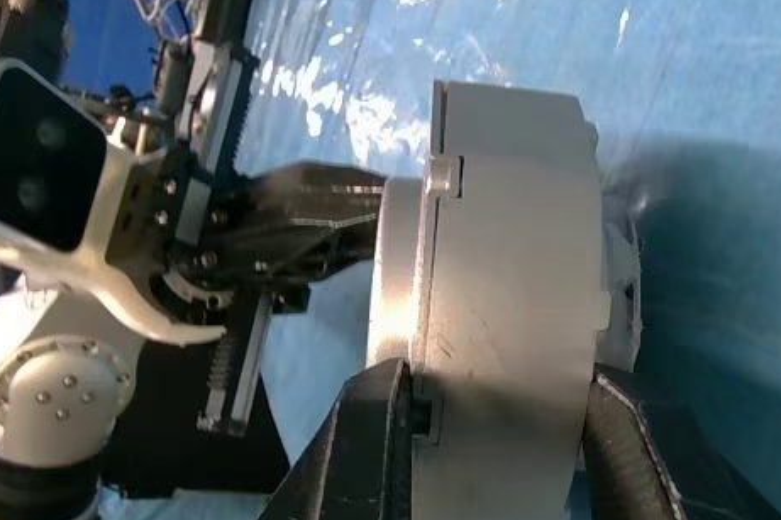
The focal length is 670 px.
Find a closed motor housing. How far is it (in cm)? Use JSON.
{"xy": [510, 353], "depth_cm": 8.9}
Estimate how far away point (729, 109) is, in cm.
12.6
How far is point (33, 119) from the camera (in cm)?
16.3
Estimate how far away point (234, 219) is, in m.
0.186
